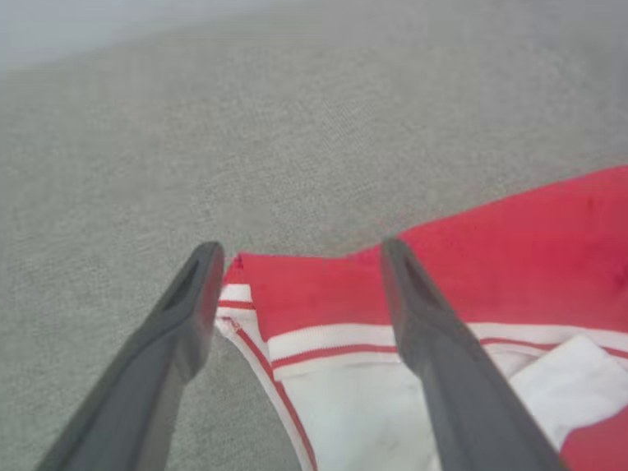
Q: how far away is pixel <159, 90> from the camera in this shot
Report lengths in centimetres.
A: 30.0 cm
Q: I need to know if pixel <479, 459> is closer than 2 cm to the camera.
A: no
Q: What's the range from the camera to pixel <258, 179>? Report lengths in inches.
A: 9.9 in
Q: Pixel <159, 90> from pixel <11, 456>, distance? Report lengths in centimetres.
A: 24.3 cm
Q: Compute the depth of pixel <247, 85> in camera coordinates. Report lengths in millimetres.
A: 300 mm
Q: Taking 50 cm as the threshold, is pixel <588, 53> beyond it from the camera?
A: no
